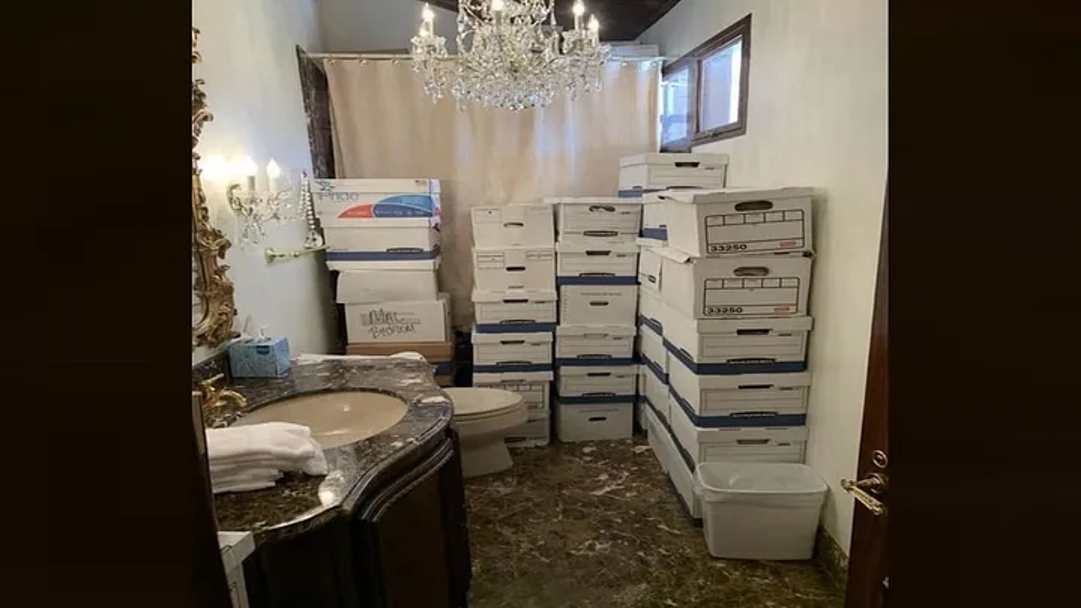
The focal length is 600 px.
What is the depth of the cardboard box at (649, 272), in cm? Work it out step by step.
Opposite edges: (651, 246), (649, 290)
Physical size ~ 21.7 cm
Apparent size = sqrt((651 - 649)**2 + (290 - 246)**2) = 44 px
Depth = focal length * physical size / apparent size = 600 * 21.7 / 44 = 295.9 cm
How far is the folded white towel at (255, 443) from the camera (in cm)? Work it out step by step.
Opposite edges: (206, 441), (318, 443)
Physical size ~ 22.2 cm
Apparent size = sqrt((318 - 206)**2 + (443 - 441)**2) = 112 px
Depth = focal length * physical size / apparent size = 600 * 22.2 / 112 = 118.9 cm
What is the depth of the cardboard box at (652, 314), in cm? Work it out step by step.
Opposite edges: (640, 288), (661, 335)
Physical size ~ 25.5 cm
Apparent size = sqrt((661 - 640)**2 + (335 - 288)**2) = 51 px
Depth = focal length * physical size / apparent size = 600 * 25.5 / 51 = 300.0 cm
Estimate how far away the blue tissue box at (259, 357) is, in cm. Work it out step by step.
Opposite edges: (228, 359), (290, 357)
Physical size ~ 19.9 cm
Apparent size = sqrt((290 - 228)**2 + (359 - 357)**2) = 62 px
Depth = focal length * physical size / apparent size = 600 * 19.9 / 62 = 192.6 cm
